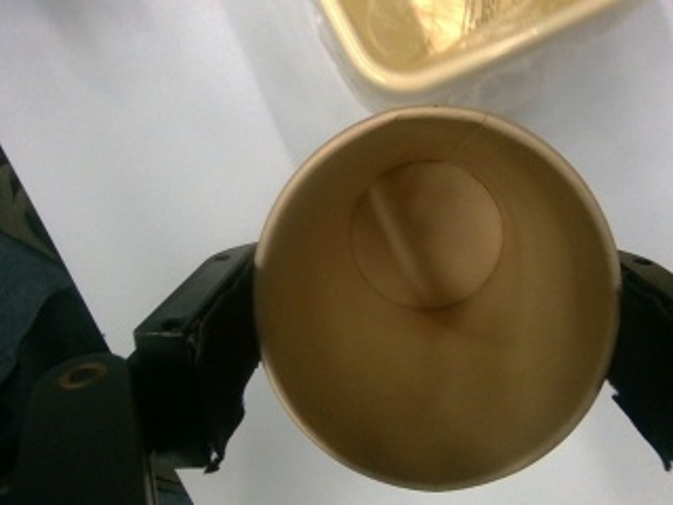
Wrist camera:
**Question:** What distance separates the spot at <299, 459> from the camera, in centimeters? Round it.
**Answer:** The camera is 38 centimeters from the spot at <299, 459>.

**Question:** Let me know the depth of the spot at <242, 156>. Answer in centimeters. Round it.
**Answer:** About 36 centimeters.

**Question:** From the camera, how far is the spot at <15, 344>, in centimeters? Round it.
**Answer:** Roughly 41 centimeters.

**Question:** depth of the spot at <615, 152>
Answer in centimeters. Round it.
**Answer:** Approximately 32 centimeters.

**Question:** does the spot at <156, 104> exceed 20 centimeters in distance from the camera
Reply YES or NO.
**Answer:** YES

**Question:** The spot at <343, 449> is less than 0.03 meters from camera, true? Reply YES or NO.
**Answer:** NO

